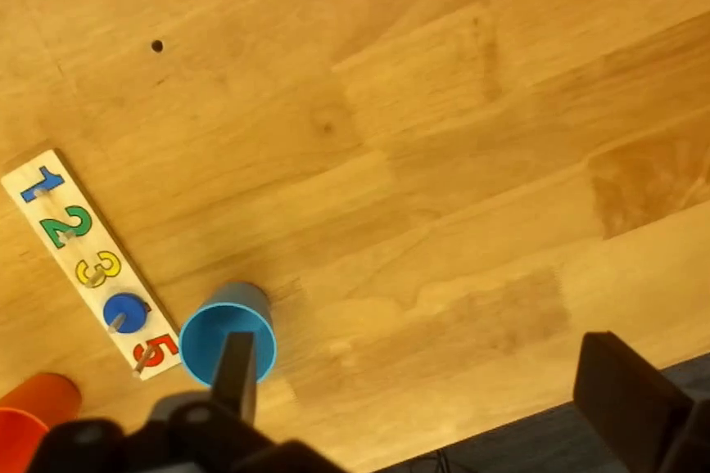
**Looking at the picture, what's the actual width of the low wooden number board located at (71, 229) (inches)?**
About 2.2 in.

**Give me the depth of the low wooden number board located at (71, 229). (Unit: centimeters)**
Somewhere near 52.1 cm.

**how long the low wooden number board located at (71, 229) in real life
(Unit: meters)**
About 0.216 m, I think.

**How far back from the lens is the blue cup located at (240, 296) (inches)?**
Approximately 19.7 in.

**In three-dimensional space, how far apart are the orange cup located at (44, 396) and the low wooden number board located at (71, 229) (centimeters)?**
I get 15.0 cm.

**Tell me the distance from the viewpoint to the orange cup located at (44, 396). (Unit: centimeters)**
Around 53.2 cm.

